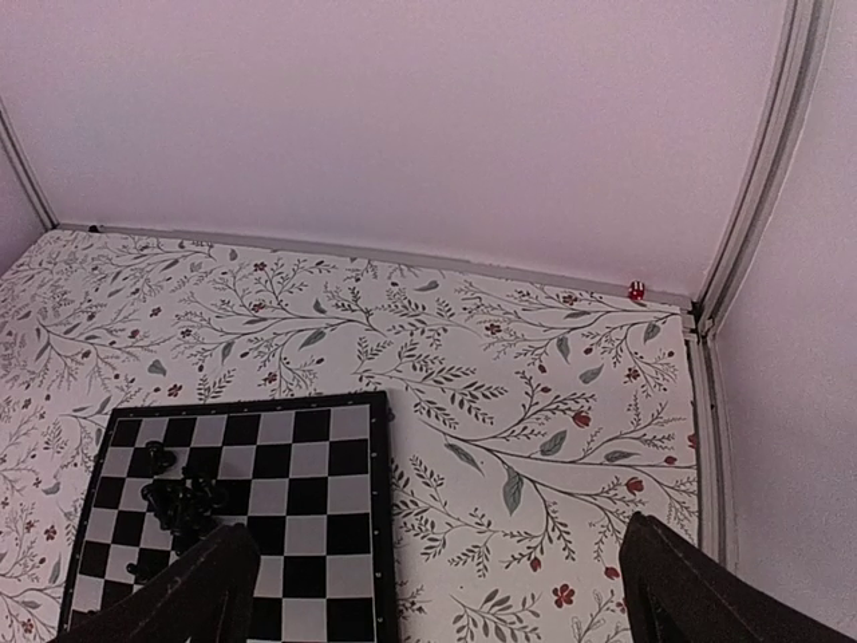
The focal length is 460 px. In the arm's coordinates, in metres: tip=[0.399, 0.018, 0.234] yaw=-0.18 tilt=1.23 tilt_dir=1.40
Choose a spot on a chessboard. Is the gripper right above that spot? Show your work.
Chessboard: at (299, 468)
Where the gripper would land: (451, 637)
Gap right in the picture ≈ -0.113 m
Gap up in the picture ≈ 0.126 m
Picture right, in the arm's axes = (cos(yaw), sin(yaw)) = (cos(-0.18), sin(-0.18)) = (0.984, -0.179)
Picture up, in the arm's axes = (-sin(yaw), cos(yaw)) = (0.179, 0.984)
Move = gap right × picture right + gap up × picture up = -0.113 × (0.984, -0.179) + 0.126 × (0.179, 0.984) = (-0.089, 0.144) m
Goal = tip + move = (0.399, 0.018) + (-0.089, 0.144) = (0.310, 0.162) m
Distance to move = √((-0.089)² + 0.144²) = 0.169 m
Lined up (within 0.02 m)? 0.169 ≥ 0.02, so no
